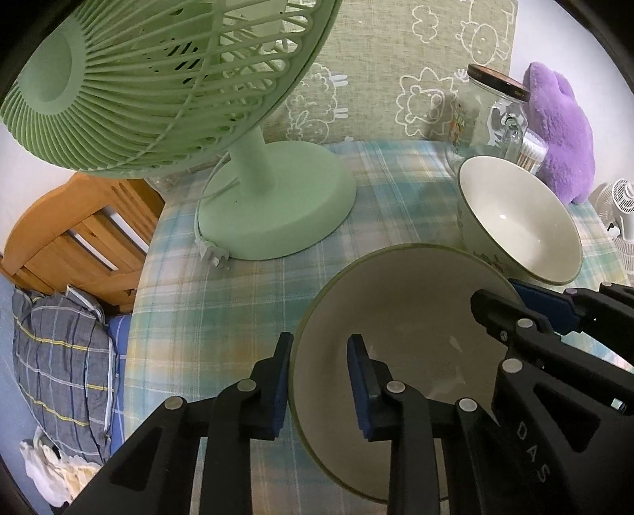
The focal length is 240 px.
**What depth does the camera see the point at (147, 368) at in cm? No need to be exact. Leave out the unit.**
17

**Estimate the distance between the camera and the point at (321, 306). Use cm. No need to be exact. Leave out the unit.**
11

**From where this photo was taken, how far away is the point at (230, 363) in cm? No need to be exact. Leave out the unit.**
17

